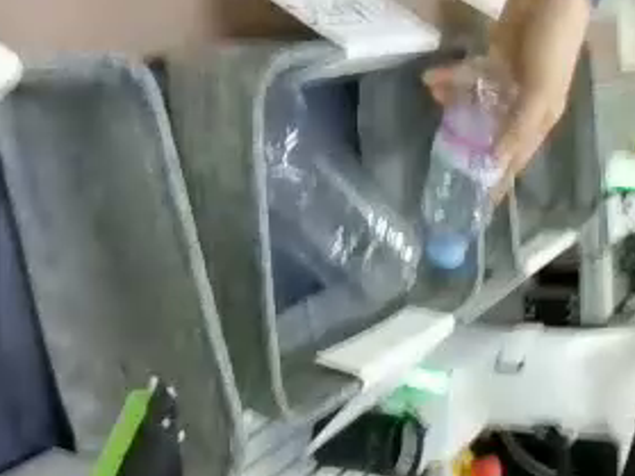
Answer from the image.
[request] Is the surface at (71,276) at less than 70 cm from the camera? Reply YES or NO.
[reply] YES
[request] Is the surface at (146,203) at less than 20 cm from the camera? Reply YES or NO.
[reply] NO
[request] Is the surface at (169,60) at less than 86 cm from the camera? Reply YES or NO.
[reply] YES
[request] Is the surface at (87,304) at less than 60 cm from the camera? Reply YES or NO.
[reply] YES
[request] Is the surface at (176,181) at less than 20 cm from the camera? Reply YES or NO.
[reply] NO
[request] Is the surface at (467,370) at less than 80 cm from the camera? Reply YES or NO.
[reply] NO
